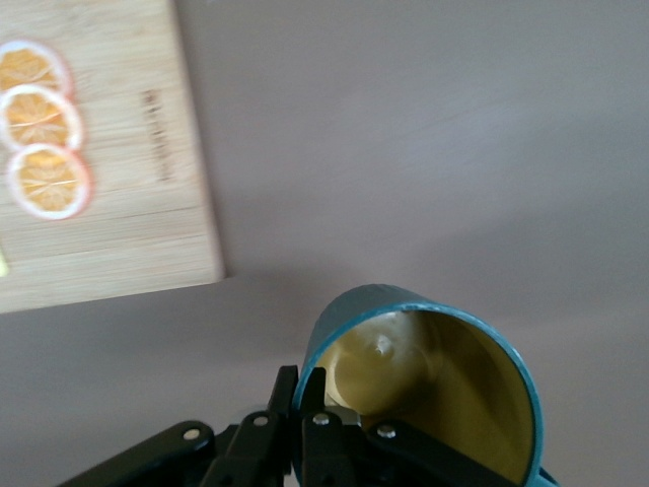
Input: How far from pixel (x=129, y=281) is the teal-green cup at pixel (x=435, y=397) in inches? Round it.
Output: 10 inches
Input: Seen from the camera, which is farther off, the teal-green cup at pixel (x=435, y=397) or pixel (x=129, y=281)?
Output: Pixel (x=129, y=281)
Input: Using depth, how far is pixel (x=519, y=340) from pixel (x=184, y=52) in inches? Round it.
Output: 15 inches
